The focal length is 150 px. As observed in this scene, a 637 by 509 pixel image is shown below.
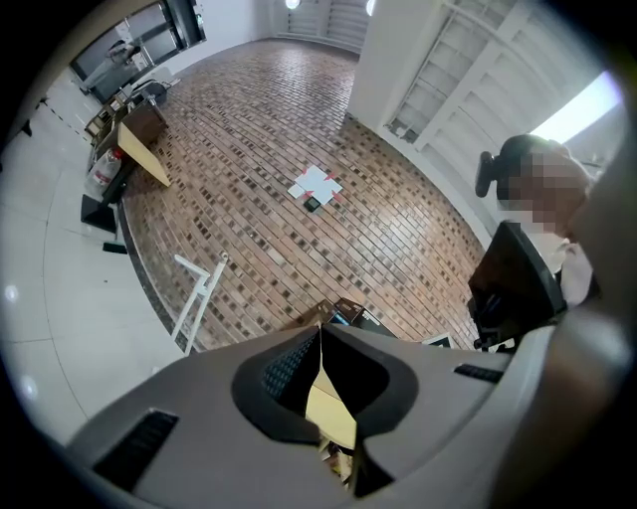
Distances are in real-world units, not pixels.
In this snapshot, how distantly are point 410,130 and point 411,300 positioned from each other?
1770 mm

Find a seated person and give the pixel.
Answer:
(543, 198)

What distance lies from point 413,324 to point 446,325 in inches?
14.41

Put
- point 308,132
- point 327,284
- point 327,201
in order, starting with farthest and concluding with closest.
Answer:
point 308,132
point 327,201
point 327,284

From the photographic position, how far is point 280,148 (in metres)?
1.074

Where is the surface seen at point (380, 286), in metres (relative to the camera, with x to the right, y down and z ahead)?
(0.404, 0.240, 0.944)

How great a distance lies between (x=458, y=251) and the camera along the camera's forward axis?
1.066m

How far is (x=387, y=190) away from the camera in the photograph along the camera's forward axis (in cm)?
108.8

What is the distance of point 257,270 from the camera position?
893 millimetres

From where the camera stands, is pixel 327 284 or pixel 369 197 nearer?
pixel 327 284

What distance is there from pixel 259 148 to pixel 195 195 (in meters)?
0.639

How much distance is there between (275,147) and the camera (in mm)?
1074

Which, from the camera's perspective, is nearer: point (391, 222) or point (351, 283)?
point (351, 283)

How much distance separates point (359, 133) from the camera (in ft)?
3.896

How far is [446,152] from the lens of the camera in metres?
1.130

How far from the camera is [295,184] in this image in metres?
1.022

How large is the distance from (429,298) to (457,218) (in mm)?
859

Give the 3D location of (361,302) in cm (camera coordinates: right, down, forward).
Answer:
(26.8, 33.3, 91.4)
